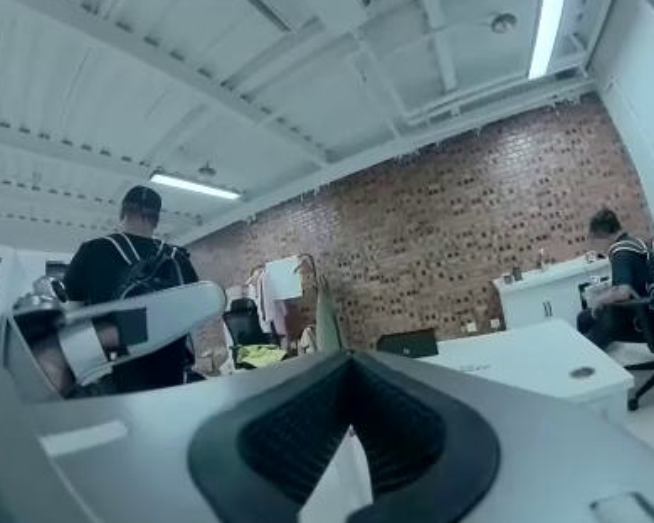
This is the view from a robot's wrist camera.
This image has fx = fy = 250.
Find the depth of the red brick wall seen at 488,226. Reply in plain English. -> The camera is 2.20 meters from the red brick wall seen at 488,226.
what is distance of the point at 365,86 to the camera
Reply in plain English. -> Roughly 1.64 meters.
Tell me which of the point at 397,325 and the point at 222,115 is more distant from the lens. Reply in plain English. -> That would be the point at 397,325.
Need the closer of the point at 247,177 and the point at 397,195 to the camera. Reply in plain English. -> It's the point at 397,195.
Give the depth of the point at 579,239 relative to the camera. Reply in plain English. -> The depth is 1.73 meters.
Estimate the camera's range to the point at 495,204. Reply in plain English. -> It's roughly 2.15 meters from the lens.
